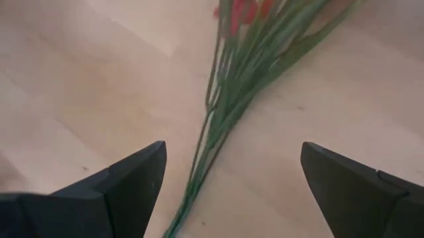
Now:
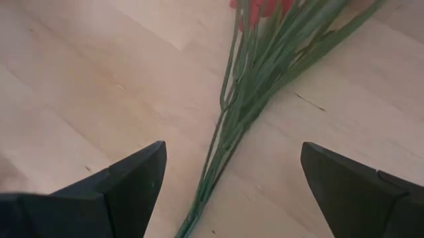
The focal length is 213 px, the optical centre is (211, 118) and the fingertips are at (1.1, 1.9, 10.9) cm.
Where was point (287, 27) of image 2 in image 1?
[265, 34]
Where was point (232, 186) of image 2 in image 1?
[221, 182]
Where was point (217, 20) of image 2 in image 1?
[202, 28]
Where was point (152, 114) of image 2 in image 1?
[144, 116]
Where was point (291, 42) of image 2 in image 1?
[269, 48]
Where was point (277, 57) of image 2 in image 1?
[256, 62]
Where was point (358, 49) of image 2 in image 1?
[334, 53]
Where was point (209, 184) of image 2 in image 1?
[197, 180]
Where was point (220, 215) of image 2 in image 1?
[209, 208]
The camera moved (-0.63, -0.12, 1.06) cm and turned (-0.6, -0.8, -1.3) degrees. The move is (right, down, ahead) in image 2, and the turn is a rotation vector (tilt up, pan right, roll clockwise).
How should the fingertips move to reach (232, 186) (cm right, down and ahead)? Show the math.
In image 1: (221, 182)
Lens distortion: small
Without the rotation = (221, 182) rotated by (0.6, 0.8, 1.3) degrees = (223, 180)
Parallax in x = 223 - 232 = -9 px, too small to triangulate
Estimated depth ≈ 12.4 cm
Right of the camera = (x - centre x) * depth / focal length = (232 - 211) * 12.4 / 213 = 1.2 cm
Down from the camera = (y - centre y) * depth / focal length = (186 - 118) * 12.4 / 213 = 4.0 cm
Offset = (right, down, depth) - fingertips = (1.2, 4.0, 12.4) - (1.1, 1.9, 10.9) = (0.1, 2.1, 1.5) cm
Is that point where the fingertips would close? no
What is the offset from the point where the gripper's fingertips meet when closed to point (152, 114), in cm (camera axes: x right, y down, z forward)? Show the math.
In image 1: (144, 116)
Lens distortion: small
Without the rotation = (144, 116) rotated by (0.6, 0.8, 1.3) degrees = (147, 112)
Parallax in x = 147 - 152 = -5 px, too small to triangulate
Estimated depth ≈ 13.9 cm
Right of the camera = (x - centre x) * depth / focal length = (152 - 211) * 13.9 / 213 = -3.9 cm
Down from the camera = (y - centre y) * depth / focal length = (114 - 118) * 13.9 / 213 = -0.3 cm
Offset = (right, down, depth) - fingertips = (-3.9, -0.3, 13.9) - (1.1, 1.9, 10.9) = (-5.0, -2.2, 3.0) cm
Is that point where the fingertips would close? no
